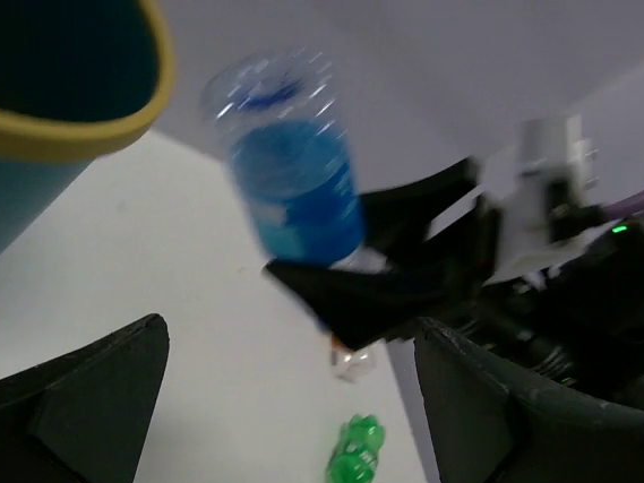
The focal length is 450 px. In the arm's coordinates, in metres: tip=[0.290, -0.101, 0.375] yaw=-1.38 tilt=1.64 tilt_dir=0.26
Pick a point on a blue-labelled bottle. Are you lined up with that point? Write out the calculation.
Blue-labelled bottle: pixel (269, 106)
Where the gripper would land if it went straight down: left of the image
Error right in the image ~ -0.028 m (measured in the arm's xy plane; from this camera angle, the point appears right of the landing spot)
Error up in the image ~ 0.105 m
Image right, in the arm's axes = (cos(yaw), sin(yaw)) = (cos(-1.38), sin(-1.38)) = (0.190, -0.982)
Image up, in the arm's axes = (-sin(yaw), cos(yaw)) = (0.982, 0.190)
Move = error right * image right + error up * image up = -0.028 * (0.190, -0.982) + 0.105 * (0.982, 0.190) = (0.098, 0.047) m
New position = tip + move = (0.290, -0.101) + (0.098, 0.047) = (0.388, -0.054) m
Length of the move = sqrt(0.098**2 + 0.047**2) = 0.109 m
Lined up (within 0.02 m)? 0.109 >= 0.02, so no
